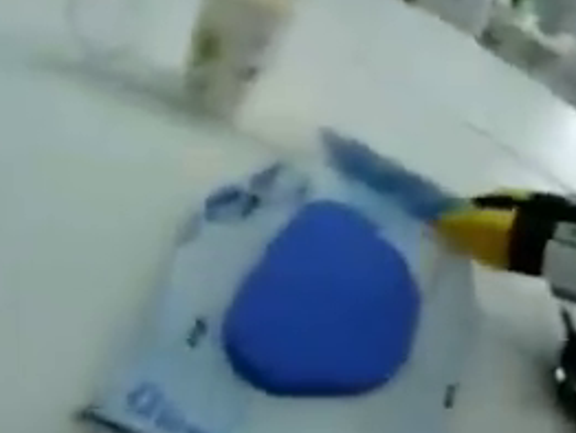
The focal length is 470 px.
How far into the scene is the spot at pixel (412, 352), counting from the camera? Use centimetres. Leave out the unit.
18.3
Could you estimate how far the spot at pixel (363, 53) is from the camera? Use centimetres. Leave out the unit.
49.0
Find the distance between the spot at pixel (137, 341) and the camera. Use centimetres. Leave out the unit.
14.7
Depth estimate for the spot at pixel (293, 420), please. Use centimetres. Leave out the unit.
14.4
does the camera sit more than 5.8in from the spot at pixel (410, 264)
Yes
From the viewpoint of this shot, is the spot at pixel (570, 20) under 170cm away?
No
